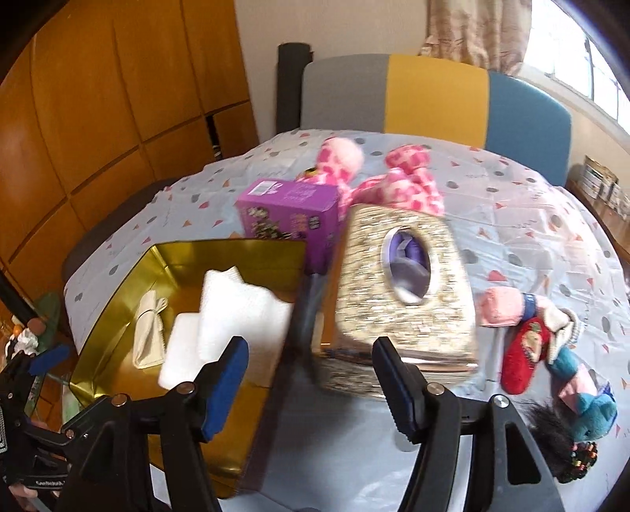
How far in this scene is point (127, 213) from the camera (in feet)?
2.005

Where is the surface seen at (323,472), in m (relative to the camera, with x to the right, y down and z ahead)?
(0.012, 0.171, 0.158)

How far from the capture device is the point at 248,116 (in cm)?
121.1

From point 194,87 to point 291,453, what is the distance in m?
1.372

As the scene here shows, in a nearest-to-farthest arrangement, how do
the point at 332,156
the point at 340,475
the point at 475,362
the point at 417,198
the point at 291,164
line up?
the point at 475,362
the point at 340,475
the point at 417,198
the point at 332,156
the point at 291,164

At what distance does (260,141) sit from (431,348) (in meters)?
1.607

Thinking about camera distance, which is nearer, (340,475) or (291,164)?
(340,475)

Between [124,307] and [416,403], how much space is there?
1.269ft

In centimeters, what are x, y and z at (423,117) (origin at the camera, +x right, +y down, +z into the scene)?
(40.0, -55.3, 64.4)

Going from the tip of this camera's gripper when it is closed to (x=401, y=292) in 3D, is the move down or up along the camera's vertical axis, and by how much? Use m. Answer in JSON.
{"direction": "up", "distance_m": 0.025}

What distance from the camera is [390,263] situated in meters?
0.177

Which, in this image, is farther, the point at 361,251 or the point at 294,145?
the point at 294,145

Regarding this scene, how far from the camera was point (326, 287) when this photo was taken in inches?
7.25

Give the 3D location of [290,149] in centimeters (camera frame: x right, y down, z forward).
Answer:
(-5.6, -37.7, 65.3)

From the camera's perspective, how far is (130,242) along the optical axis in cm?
46.9

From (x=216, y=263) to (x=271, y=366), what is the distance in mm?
189

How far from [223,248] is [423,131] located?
2.572 feet

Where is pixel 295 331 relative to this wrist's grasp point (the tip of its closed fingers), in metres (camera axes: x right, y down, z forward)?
(-0.016, 0.025, 0.130)

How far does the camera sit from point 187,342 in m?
0.239

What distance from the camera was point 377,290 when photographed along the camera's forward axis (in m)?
0.162

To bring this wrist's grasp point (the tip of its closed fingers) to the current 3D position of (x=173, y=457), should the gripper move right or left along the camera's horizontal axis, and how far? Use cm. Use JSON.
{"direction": "left", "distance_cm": 3.7}

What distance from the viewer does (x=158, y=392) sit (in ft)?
0.713

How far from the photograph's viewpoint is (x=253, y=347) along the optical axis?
23.0 cm

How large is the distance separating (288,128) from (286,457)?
1.210 meters

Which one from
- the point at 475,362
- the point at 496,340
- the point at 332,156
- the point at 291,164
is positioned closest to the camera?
the point at 475,362

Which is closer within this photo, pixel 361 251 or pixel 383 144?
pixel 361 251

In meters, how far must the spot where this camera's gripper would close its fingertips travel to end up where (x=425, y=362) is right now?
0.072
